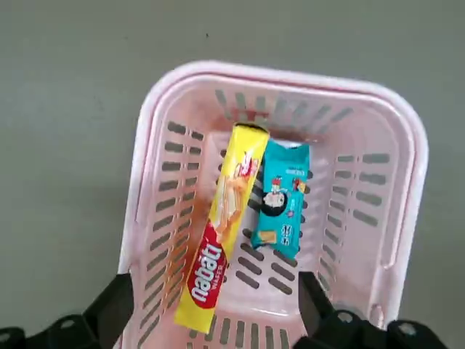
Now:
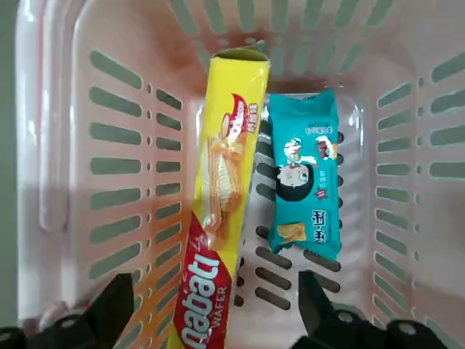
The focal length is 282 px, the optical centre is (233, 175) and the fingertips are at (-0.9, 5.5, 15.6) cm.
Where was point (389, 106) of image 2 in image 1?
[341, 163]
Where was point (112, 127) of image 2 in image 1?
[169, 163]
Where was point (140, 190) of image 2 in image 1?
[175, 199]
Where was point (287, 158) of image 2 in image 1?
[271, 187]
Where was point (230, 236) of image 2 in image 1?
[230, 236]
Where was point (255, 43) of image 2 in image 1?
[262, 119]
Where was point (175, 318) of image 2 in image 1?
[188, 281]
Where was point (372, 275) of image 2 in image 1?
[316, 272]
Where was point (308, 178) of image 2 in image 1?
[283, 202]
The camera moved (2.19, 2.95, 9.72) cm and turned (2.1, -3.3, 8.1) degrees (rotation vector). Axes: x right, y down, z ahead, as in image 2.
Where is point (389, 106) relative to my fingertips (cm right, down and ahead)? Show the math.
In image 1: (341, 163)
Lens distortion: small
Corrected for the turn = (341, 163) rotated by (-2.1, 3.3, -8.1) degrees = (358, 157)
Shift in y = 157 − 106 = 51 px
Pixels from centre = 157 − 175 = -18 px
Depth = (focal length × move down − pixels from centre × move ahead) ÷ shift = (282 × 2.95 − (-18) × 9.72) ÷ 51 = (831.9 − (-174.96)) ÷ 51 = 1006.86 ÷ 51 = 19.7 cm
Right of the camera = (x − centre x) × depth ÷ focal length = (389 − 233) × 19.7 ÷ 282 = 10.9 cm
Down from the camera = (y − centre y) × depth ÷ focal length = (106 − 175) × 19.7 ÷ 282 = -4.8 cm
Offset = (right, down, depth) − fingertips = (10.9, -4.8, 19.7) − (-0.9, 5.5, 15.6) = (11.8, -10.3, 4.1) cm
Between the fingers? no
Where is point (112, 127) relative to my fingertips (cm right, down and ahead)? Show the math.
In image 1: (169, 163)
Lens distortion: small
Corrected for the turn = (169, 163) rotated by (-2.1, 3.3, -8.1) degrees = (186, 181)
Shift in x = 186 − 112 = 74 px
Pixels from centre = 186 − 233 = -47 px
Depth = (focal length × move right − pixels from centre × move ahead) ÷ shift = (282 × 2.19 − (-47) × 9.72) ÷ 74 = (617.58 − (-456.84)) ÷ 74 = 1074.42 ÷ 74 = 14.5 cm
Right of the camera = (x − centre x) × depth ÷ focal length = (112 − 233) × 14.5 ÷ 282 = -6.2 cm
Down from the camera = (y − centre y) × depth ÷ focal length = (127 − 175) × 14.5 ÷ 282 = -2.5 cm
Offset = (right, down, depth) − fingertips = (-6.2, -2.5, 14.5) − (-0.9, 5.5, 15.6) = (-5.3, -8.0, -1.1) cm
Between the fingers? no
